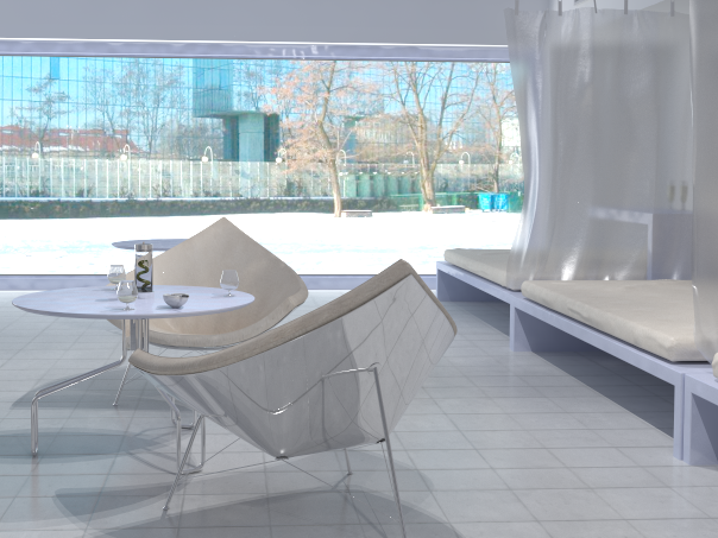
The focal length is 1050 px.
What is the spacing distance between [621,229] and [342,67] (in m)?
4.87

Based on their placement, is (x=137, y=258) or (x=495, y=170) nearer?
(x=137, y=258)

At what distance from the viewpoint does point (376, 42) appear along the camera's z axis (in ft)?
27.6

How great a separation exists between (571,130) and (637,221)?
63 centimetres

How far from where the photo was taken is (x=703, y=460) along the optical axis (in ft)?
11.9

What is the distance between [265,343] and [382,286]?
320 mm

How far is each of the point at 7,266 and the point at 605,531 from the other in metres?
8.12

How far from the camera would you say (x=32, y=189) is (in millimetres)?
9908

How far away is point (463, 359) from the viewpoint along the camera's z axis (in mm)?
5548

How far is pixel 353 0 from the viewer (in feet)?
27.4

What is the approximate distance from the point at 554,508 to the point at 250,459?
1.05 m

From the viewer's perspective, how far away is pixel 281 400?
107 inches

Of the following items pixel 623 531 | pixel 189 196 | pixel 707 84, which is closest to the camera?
pixel 623 531

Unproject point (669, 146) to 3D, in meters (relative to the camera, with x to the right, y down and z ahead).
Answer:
(1.71, -0.68, 5.86)

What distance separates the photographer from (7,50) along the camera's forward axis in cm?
820

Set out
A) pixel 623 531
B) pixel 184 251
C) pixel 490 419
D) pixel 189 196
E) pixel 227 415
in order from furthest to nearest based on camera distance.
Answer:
pixel 189 196, pixel 184 251, pixel 490 419, pixel 623 531, pixel 227 415

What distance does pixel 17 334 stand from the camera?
617 cm

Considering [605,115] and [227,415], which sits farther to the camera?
[605,115]

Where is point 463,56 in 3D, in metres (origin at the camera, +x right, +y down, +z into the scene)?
(0.85, -1.75, 8.63)

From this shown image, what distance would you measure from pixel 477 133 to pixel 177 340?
21.6 ft

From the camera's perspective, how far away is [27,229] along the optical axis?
9.94 metres

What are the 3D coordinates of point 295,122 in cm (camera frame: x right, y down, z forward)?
(-62, -142, 1015)

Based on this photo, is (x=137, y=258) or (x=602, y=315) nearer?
(x=137, y=258)
